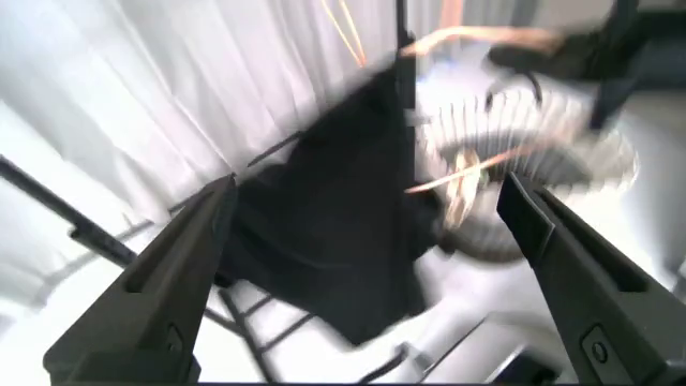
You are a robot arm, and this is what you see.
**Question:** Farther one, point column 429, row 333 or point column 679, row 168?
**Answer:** point column 679, row 168

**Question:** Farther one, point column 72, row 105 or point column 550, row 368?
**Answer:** point column 72, row 105

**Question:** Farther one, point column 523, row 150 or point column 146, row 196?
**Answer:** point column 146, row 196

